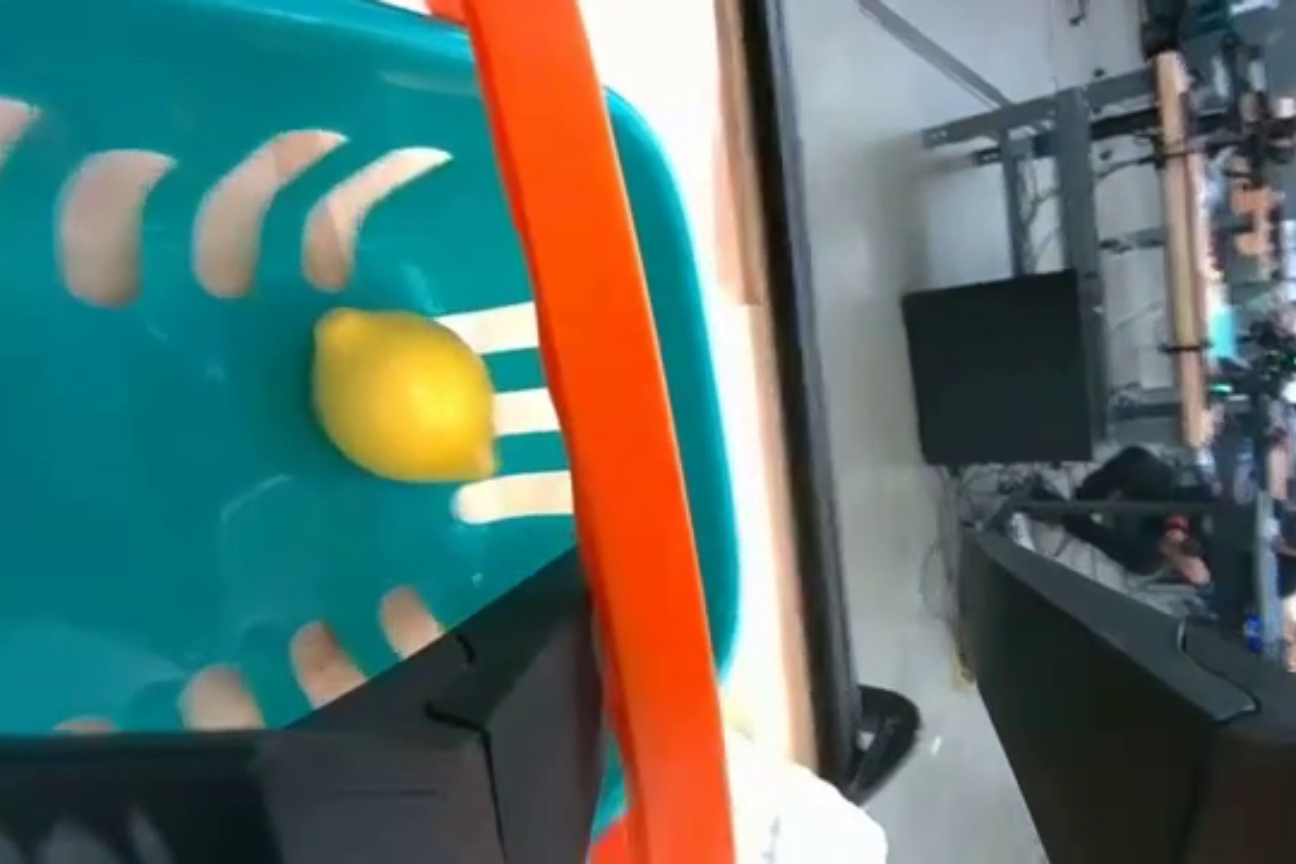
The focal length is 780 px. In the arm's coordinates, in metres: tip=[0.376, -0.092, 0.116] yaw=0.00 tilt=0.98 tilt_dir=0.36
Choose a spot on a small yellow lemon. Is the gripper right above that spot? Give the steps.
Small yellow lemon: pixel (402, 394)
Spot straight below the gripper: (269, 475)
Error right in the picture ≈ 0.012 m
Error up in the picture ≈ 0.021 m
Picture right, in the arm's axes = (cos(yaw), sin(yaw)) = (cos(0.00), sin(0.00)) = (1.000, 0.000)
Picture up, in the arm's axes = (-sin(yaw), cos(yaw)) = (0.000, 1.000)
Move = error right × picture right + error up × picture up = 0.012 × (1.000, 0.000) + 0.021 × (0.000, 1.000) = (0.012, 0.021) m
New position = tip + move = (0.376, -0.092) + (0.012, 0.021) = (0.388, -0.071) m
Length of the move = √(0.012² + 0.021²) = 0.024 m
Lined up (within 0.02 m)? 0.024 ≥ 0.02, so no
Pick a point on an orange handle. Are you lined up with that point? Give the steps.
Orange handle: pixel (606, 411)
Spot straight below the gripper: (269, 475)
Error right in the picture ≈ -0.037 m, after correcting for the viewing angle (in raw pixels, the point is right of the landing spot)
Error up in the picture ≈ 0.022 m
Picture right, in the arm's axes = (cos(yaw), sin(yaw)) = (cos(0.00), sin(0.00)) = (1.000, 0.000)
Picture up, in the arm's axes = (-sin(yaw), cos(yaw)) = (0.000, 1.000)
Move = error right × picture right + error up × picture up = -0.037 × (1.000, 0.000) + 0.022 × (0.000, 1.000) = (-0.037, 0.022) m
New position = tip + move = (0.376, -0.092) + (-0.037, 0.022) = (0.339, -0.070) m
Length of the move = √((-0.037)² + 0.022²) = 0.043 m
Lined up (within 0.02 m)? 0.043 ≥ 0.02, so no
